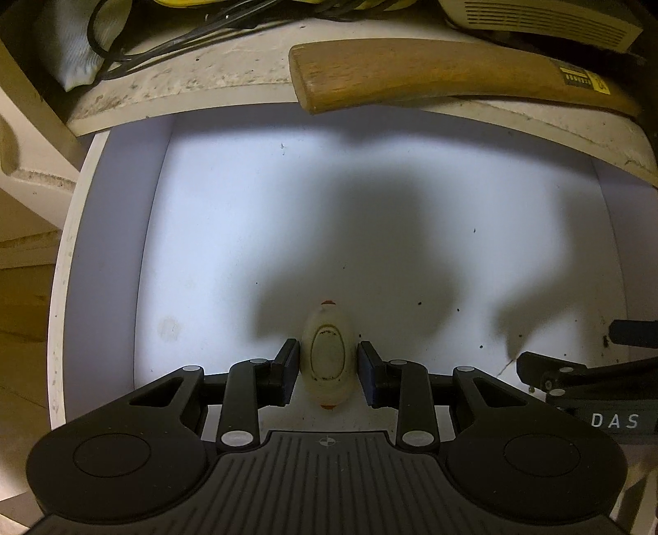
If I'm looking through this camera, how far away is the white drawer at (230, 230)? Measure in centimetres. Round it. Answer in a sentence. From where the picture was taken, the white drawer at (230, 230) is about 18 centimetres away.
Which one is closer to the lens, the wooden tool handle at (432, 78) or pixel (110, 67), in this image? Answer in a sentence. Of the wooden tool handle at (432, 78) and pixel (110, 67), the lower depth value goes to the wooden tool handle at (432, 78).
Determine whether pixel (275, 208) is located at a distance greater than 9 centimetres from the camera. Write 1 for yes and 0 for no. 1
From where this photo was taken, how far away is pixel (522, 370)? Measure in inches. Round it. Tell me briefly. In camera coordinates, pixel (522, 370) has a depth of 6 inches.
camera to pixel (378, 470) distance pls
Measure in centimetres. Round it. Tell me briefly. The camera sees pixel (378, 470) at a depth of 5 centimetres.
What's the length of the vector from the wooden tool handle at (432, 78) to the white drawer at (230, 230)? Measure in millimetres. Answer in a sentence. The actual distance between the wooden tool handle at (432, 78) and the white drawer at (230, 230) is close to 140 millimetres.
